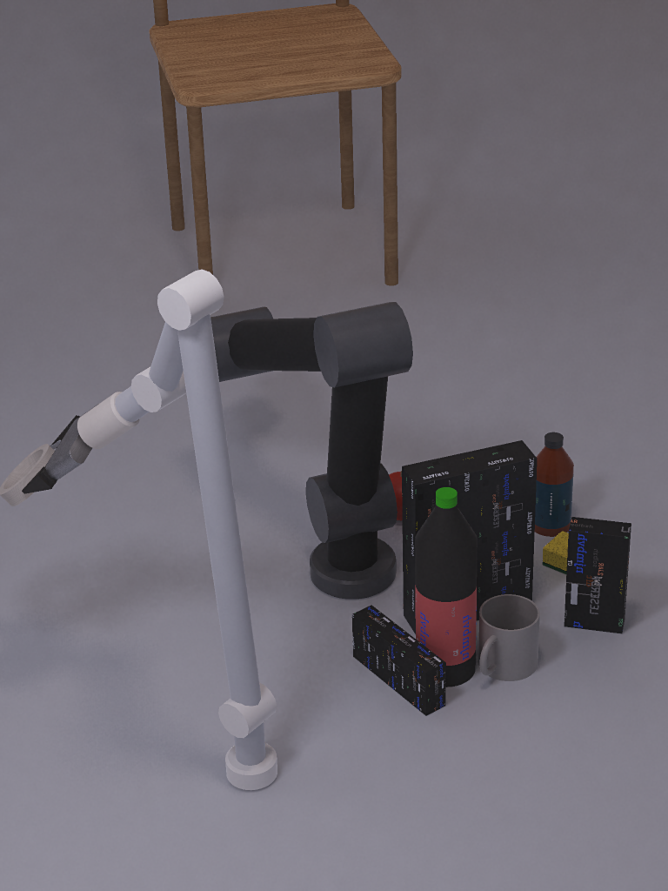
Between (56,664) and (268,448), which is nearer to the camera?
(56,664)

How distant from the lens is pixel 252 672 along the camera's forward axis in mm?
2449

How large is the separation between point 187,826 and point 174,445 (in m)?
0.961

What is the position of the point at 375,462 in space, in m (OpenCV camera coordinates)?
(0.062, 0.025, 2.776)

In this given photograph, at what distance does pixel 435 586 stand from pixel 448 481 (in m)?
0.162

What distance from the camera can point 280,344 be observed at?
2.759 m

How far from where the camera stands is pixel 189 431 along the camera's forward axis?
3.327 metres

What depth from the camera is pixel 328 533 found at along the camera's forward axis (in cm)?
282.3

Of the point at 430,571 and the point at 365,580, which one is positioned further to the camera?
the point at 365,580

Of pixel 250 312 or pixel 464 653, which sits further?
pixel 250 312

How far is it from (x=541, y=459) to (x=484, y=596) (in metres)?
0.274

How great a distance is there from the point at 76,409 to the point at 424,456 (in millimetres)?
657

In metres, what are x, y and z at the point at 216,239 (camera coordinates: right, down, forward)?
(-0.253, -0.442, 3.985)

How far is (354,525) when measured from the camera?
2.830 meters

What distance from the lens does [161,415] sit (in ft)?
11.074

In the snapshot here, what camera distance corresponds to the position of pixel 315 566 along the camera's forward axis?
9.544 feet

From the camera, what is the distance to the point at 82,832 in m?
2.474
